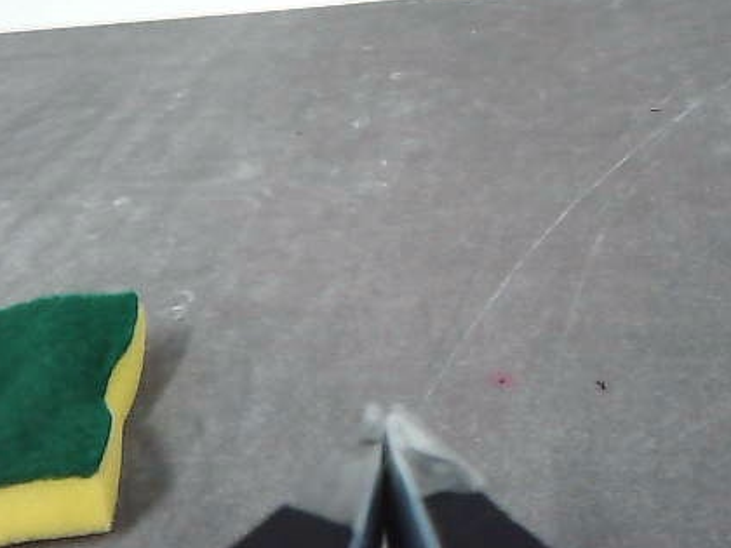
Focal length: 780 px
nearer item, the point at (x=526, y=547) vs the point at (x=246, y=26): point at (x=526, y=547)
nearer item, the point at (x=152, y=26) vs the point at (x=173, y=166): point at (x=173, y=166)
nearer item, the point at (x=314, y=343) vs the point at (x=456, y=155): point at (x=314, y=343)
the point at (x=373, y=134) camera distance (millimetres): 509
